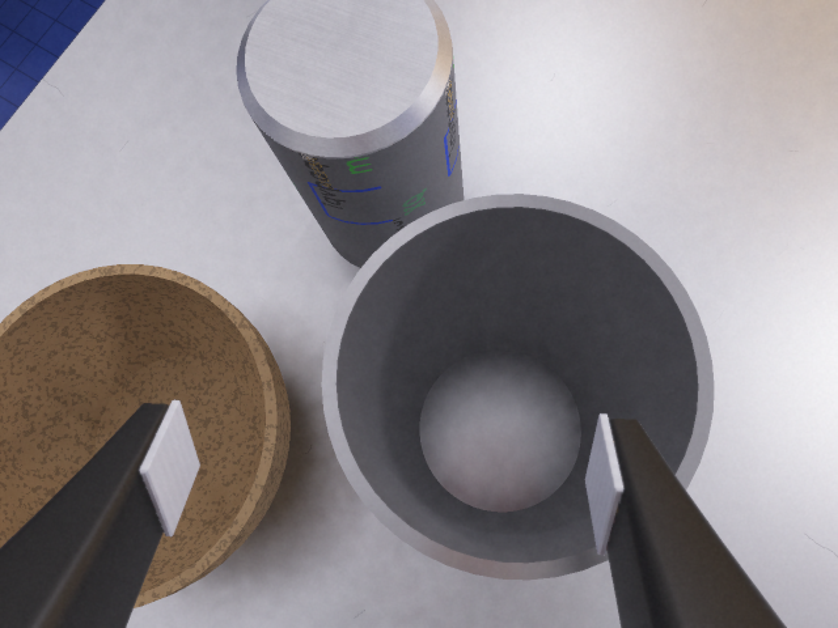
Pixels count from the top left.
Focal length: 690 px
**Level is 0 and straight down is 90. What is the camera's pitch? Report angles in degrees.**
About 75°.

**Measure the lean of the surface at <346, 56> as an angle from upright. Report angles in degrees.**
About 90°.

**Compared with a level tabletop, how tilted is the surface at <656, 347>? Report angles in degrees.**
About 88°.

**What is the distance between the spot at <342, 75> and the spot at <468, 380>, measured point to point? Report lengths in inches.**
About 6 inches.

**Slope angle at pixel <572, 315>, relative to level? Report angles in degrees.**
About 88°.

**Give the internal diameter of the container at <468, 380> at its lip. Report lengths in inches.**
About 3 inches.

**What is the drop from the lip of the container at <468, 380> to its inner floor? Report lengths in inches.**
About 6 inches.

